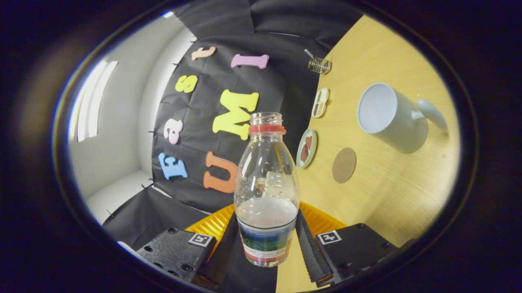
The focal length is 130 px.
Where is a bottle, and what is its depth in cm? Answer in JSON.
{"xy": [267, 191], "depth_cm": 9.5}
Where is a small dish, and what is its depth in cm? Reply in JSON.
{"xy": [306, 148], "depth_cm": 55.8}
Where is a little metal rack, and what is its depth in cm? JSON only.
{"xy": [318, 64], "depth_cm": 46.7}
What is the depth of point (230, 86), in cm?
83.4
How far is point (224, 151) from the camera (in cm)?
90.8
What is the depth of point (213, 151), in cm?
92.4
